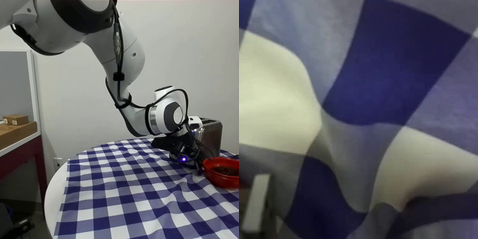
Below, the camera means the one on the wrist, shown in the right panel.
Can you estimate how far the point at (241, 35) is from the point at (330, 99), in centimeters? Answer in a sentence. -> The segment joining the point at (330, 99) and the point at (241, 35) has a length of 3.8 cm.
Can you estimate how far the point at (361, 7) is from the point at (405, 152), in centimeters? Answer in a sentence. -> The segment joining the point at (405, 152) and the point at (361, 7) has a length of 6.3 cm.
Can you estimate how far the point at (283, 44) is from the point at (274, 45), in centimeters? Answer in a sentence. -> The segment joining the point at (274, 45) and the point at (283, 44) has a length of 0.3 cm.
What is the distance between the camera and the point at (361, 7), in centimeters? Answer in a sentence. -> In camera coordinates, the point at (361, 7) has a depth of 14.7 cm.
